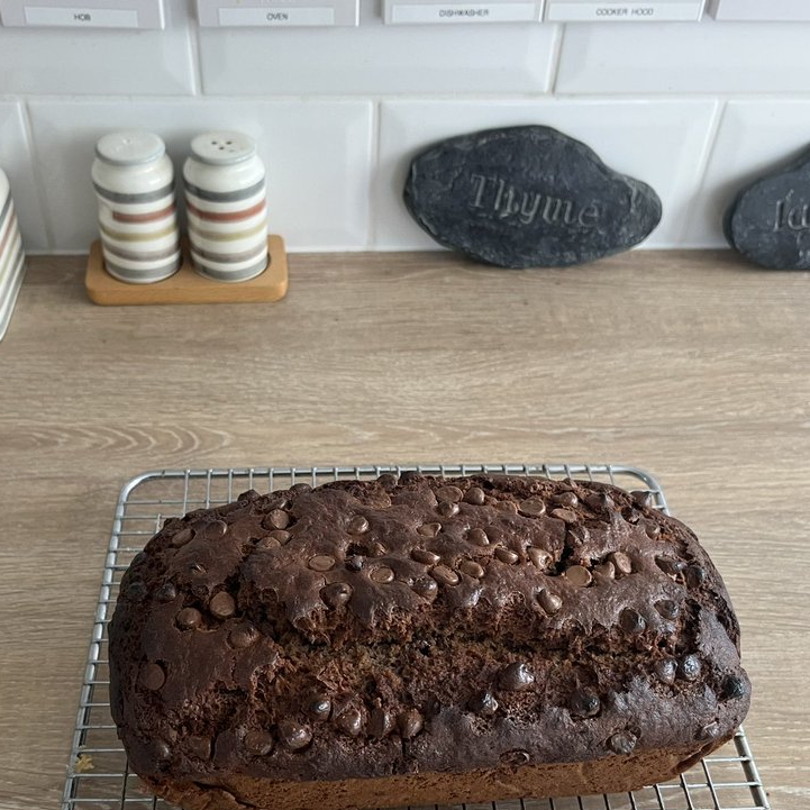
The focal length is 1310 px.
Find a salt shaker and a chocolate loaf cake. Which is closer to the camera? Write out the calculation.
Salt shaker: pixel (136, 207), depth ≈ 70.3 cm
Chocolate loaf cake: pixel (421, 646), depth ≈ 49.9 cm
Comparison: 49.9 < 70.3
Answer: chocolate loaf cake
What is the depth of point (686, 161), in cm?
75.2
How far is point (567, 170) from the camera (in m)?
0.732
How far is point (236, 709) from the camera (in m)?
0.489
